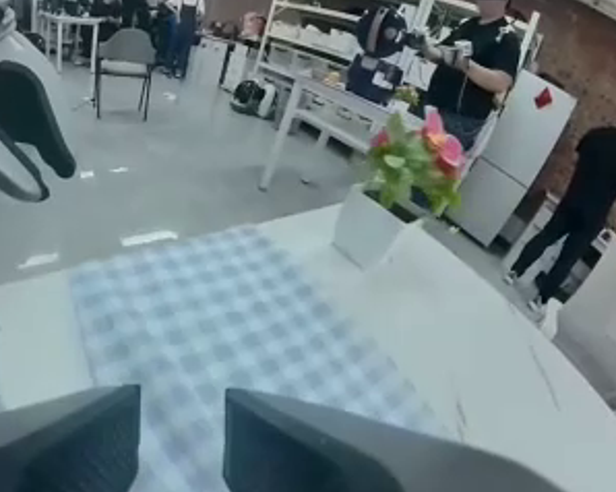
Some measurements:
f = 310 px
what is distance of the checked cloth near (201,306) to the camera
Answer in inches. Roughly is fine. Depth: 8 inches.
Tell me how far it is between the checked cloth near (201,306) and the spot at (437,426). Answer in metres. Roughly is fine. Roughly 0.19 metres in a straight line.
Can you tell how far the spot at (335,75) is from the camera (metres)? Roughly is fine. Its depth is about 1.80 metres.
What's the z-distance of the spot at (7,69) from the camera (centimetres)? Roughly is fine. The camera is 12 centimetres from the spot at (7,69).
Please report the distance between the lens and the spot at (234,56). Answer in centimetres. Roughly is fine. The spot at (234,56) sits about 429 centimetres away.
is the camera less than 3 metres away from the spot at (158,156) Yes.
